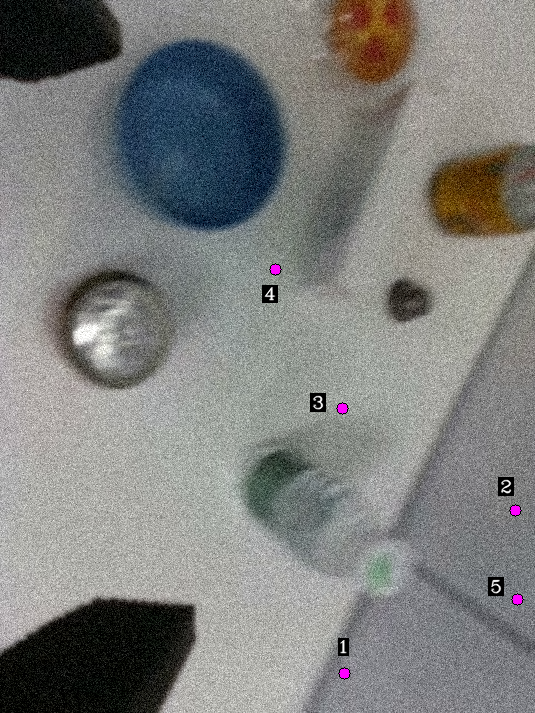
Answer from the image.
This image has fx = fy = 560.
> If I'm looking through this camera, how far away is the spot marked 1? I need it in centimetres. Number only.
58.3
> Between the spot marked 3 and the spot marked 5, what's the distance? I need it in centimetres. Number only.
21.8
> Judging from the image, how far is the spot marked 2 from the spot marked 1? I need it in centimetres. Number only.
25.0
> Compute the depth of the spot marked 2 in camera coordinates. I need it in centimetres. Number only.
51.0
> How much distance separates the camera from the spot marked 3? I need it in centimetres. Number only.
54.1
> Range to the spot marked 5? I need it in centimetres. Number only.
47.2
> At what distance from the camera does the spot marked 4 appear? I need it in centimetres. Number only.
48.2
